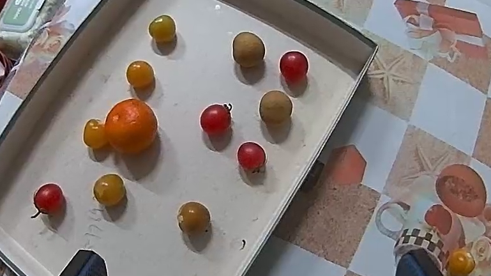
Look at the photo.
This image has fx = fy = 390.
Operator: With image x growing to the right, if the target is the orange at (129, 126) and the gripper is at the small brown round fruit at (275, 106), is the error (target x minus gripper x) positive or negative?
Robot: Negative
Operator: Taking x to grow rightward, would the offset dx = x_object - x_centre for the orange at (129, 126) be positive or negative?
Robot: Negative
